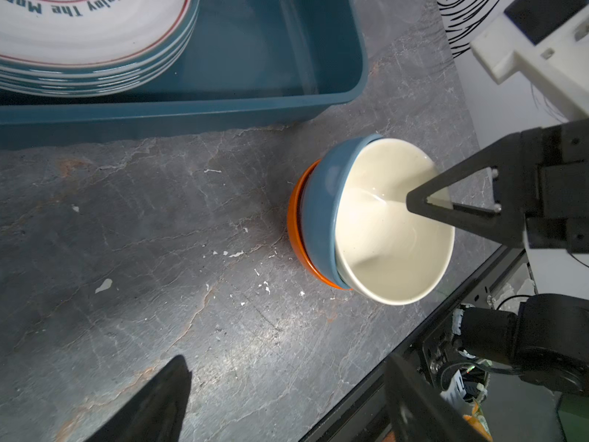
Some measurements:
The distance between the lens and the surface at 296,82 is 280 mm.
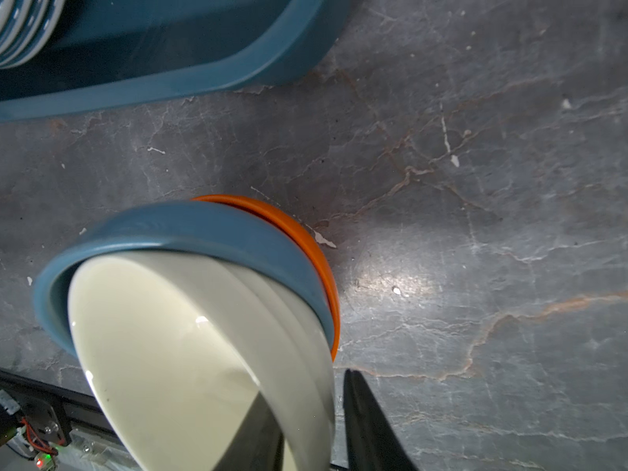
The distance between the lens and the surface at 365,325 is 179 mm.
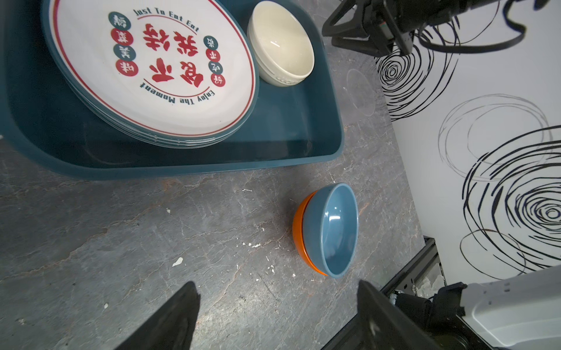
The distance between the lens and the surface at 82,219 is 182 mm.
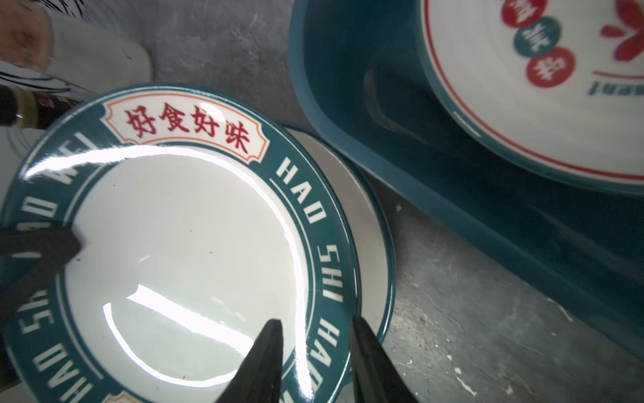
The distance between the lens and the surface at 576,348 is 127 mm.
